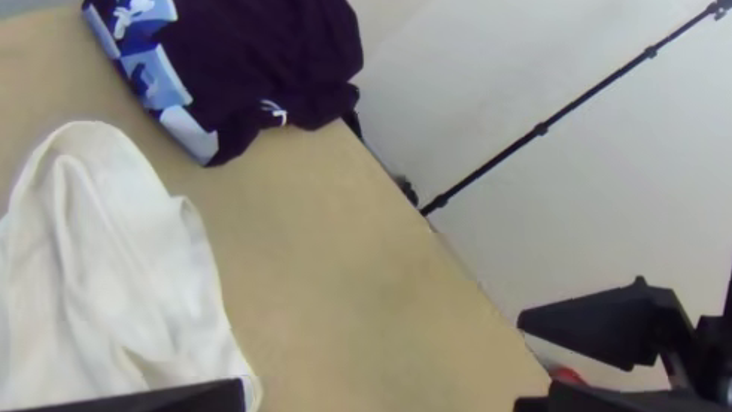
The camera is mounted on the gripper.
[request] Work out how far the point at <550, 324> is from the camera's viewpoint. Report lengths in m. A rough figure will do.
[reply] 0.26 m
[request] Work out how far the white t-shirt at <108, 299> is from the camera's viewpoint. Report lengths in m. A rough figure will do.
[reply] 0.24 m
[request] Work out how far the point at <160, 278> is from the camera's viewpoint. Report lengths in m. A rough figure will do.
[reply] 0.26 m
